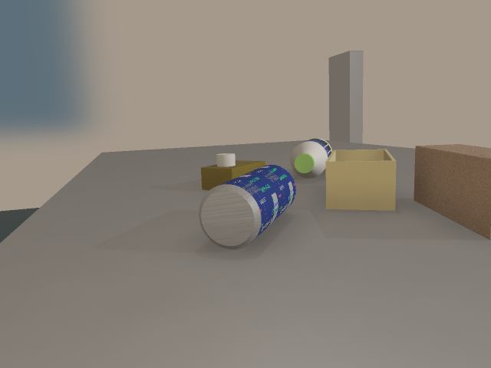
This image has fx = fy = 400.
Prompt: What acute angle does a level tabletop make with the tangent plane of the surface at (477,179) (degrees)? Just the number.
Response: 90

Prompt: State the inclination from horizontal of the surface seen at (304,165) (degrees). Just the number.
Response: 90

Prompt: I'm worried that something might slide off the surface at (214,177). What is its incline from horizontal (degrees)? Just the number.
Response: 90

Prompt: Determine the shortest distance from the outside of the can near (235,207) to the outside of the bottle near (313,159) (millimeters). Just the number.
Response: 190

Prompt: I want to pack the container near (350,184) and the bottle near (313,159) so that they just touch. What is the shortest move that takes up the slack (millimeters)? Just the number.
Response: 41

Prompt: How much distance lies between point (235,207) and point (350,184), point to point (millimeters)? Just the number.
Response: 174

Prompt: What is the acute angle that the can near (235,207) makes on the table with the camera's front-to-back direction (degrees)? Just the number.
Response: 20

